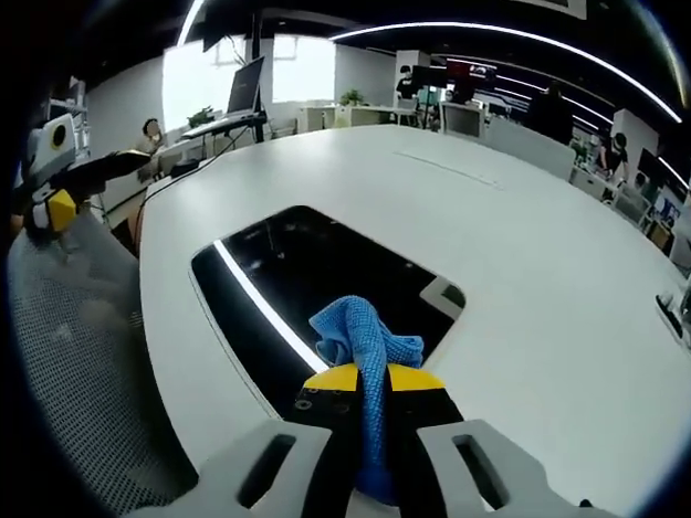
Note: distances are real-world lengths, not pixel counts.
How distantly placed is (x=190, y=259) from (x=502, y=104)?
20.357 ft

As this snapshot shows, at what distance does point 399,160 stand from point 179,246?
0.456 meters

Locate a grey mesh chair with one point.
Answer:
(72, 358)

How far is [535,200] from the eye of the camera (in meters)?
0.354

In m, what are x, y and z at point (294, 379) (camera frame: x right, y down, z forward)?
(-0.031, 0.070, 0.119)

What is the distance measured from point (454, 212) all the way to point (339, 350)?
0.814ft

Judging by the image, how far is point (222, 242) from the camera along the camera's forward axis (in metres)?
0.230

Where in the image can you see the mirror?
[303, 265]

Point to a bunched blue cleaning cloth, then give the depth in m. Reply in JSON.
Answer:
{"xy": [364, 342], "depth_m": 0.107}

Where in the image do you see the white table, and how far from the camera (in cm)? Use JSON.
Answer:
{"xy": [514, 236], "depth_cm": 24.0}

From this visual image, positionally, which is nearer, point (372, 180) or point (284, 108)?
point (372, 180)

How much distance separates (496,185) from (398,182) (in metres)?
0.237

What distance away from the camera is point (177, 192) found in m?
0.393

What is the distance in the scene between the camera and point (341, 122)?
11.913ft

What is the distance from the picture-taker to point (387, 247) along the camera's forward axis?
21.5 cm

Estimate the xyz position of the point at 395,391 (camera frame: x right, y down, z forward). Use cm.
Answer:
(1.8, 5.0, 7.5)

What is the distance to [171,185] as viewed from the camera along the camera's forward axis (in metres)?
0.449

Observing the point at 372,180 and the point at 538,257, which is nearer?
the point at 538,257

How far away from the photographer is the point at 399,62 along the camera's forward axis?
479.6cm

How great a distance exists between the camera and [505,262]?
0.201 m

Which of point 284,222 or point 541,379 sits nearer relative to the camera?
point 541,379
